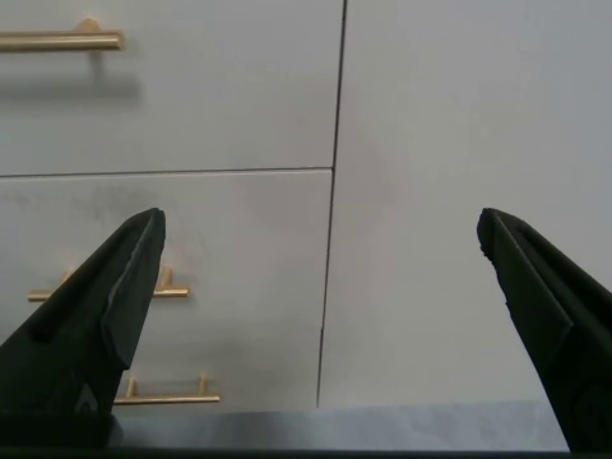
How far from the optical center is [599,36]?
284mm

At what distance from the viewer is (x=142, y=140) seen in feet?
1.030

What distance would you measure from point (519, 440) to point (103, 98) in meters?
0.770

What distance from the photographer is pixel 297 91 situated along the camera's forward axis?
0.297 m

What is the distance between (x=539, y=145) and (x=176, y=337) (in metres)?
0.436

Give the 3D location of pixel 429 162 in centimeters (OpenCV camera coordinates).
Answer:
(10.3, -5.7, 35.4)

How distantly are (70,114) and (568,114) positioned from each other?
374 mm

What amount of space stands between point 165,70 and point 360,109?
0.141 metres

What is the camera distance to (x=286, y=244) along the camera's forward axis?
0.408 meters

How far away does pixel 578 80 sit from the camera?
30.8 cm

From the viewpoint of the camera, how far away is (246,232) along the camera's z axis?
392mm

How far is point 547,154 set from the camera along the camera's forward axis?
0.357m

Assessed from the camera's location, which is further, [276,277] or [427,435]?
[427,435]

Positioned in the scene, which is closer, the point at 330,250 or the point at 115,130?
the point at 115,130

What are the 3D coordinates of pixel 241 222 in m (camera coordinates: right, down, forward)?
(-0.059, -0.007, 0.382)

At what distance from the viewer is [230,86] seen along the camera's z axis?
0.290 m

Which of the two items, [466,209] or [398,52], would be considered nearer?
[398,52]

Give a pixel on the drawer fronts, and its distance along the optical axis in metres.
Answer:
[106, 115], 0.296 metres
